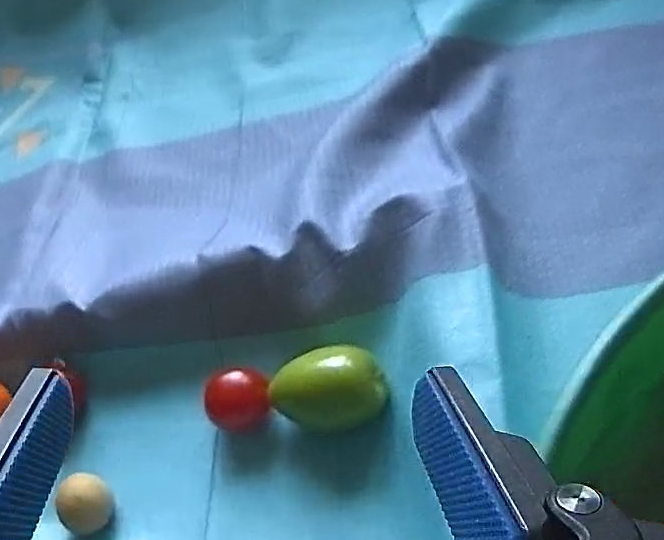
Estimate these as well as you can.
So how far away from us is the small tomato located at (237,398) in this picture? 24.1 cm.
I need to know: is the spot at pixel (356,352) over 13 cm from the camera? Yes.
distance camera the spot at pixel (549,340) 23.6 cm.
